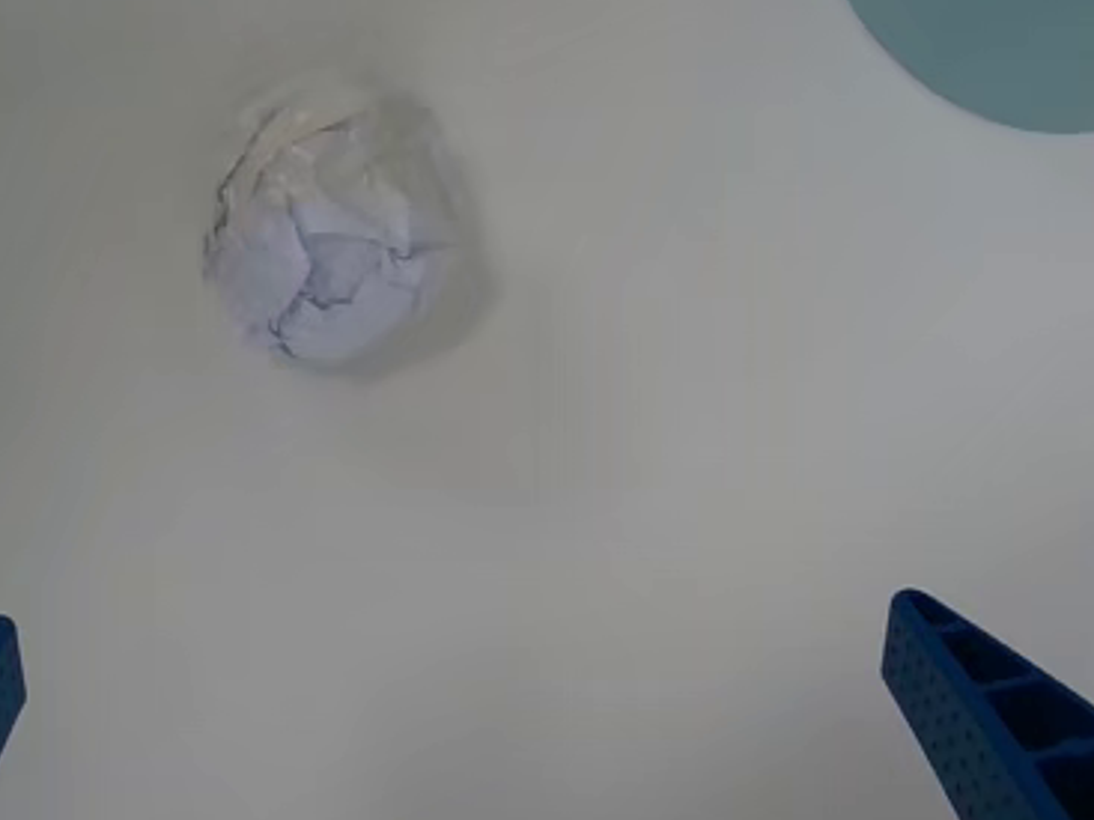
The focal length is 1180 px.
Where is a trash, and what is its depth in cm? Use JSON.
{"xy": [326, 222], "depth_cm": 29.0}
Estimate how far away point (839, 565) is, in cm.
34.7
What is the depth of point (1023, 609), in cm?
34.7
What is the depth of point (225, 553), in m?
0.333
